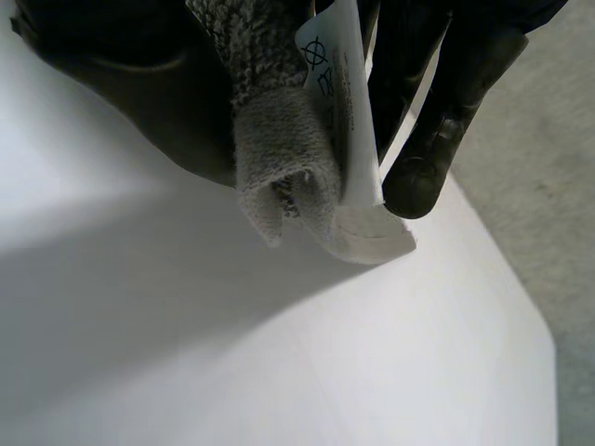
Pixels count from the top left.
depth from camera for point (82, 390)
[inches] ~5.4 inches
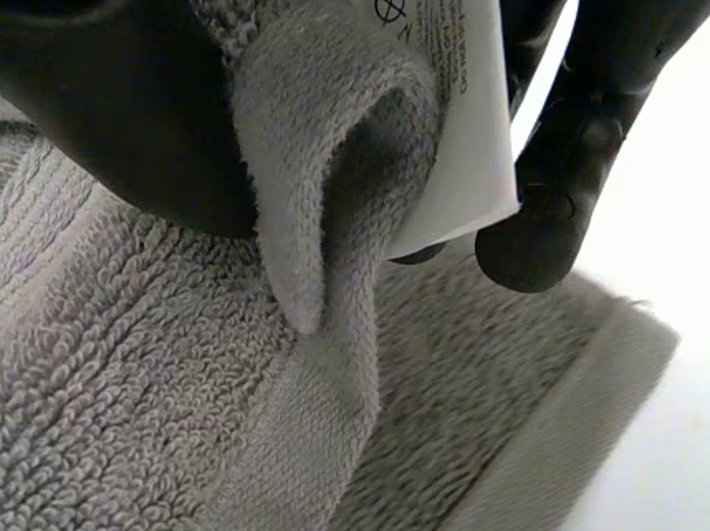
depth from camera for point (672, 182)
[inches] ~10.1 inches
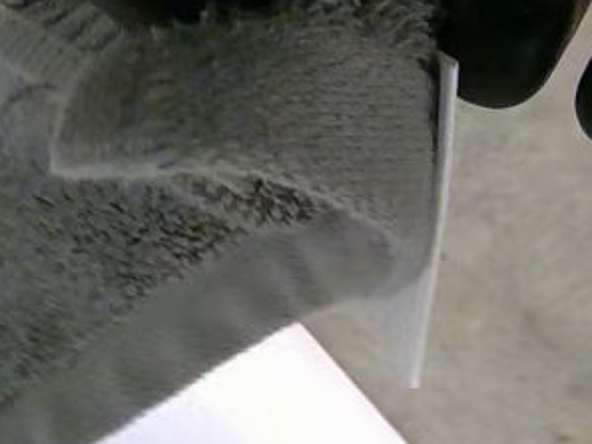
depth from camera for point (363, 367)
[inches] ~27.9 inches
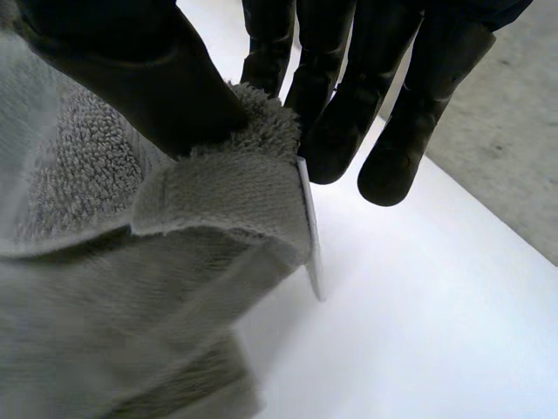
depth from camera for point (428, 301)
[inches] ~12.2 inches
